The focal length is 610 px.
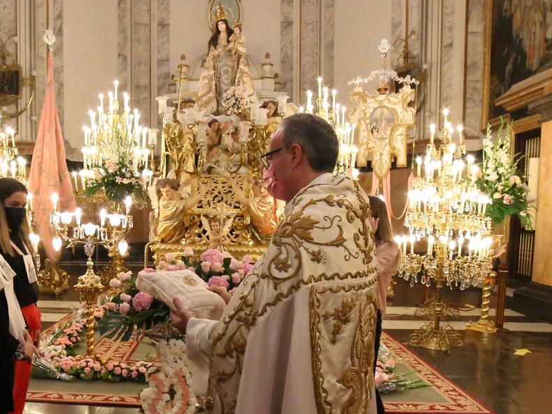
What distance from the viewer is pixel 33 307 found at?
12.1ft

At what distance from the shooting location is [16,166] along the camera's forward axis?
390 inches

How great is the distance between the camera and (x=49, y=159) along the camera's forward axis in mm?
8814

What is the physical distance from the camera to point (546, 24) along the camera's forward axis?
1158 centimetres

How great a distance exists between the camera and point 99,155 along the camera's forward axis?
931 cm

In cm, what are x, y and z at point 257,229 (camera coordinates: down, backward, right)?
(35, -848, -31)

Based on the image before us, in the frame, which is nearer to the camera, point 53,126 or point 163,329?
point 163,329

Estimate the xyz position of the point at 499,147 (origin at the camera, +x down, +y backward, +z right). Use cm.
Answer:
(-71, -908, 290)

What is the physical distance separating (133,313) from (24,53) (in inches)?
436

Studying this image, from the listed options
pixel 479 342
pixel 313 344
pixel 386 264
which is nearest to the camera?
pixel 313 344

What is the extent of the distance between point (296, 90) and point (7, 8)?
263 inches

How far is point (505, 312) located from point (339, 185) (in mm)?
8709

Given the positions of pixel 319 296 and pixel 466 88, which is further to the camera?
pixel 466 88

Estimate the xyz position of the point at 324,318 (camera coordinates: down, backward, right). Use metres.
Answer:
(0.34, -1.84, 0.13)

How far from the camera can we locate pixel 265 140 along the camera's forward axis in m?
8.58

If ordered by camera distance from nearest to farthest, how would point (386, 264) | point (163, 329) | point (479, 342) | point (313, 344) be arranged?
point (313, 344) < point (163, 329) < point (386, 264) < point (479, 342)

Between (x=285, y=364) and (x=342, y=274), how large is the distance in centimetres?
32

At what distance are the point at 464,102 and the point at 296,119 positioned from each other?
41.0 ft

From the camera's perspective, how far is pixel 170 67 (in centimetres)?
1522

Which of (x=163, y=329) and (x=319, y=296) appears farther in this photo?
(x=163, y=329)

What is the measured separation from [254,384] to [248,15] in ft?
47.8

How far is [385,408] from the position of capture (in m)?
5.23

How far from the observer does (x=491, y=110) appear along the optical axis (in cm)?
1371
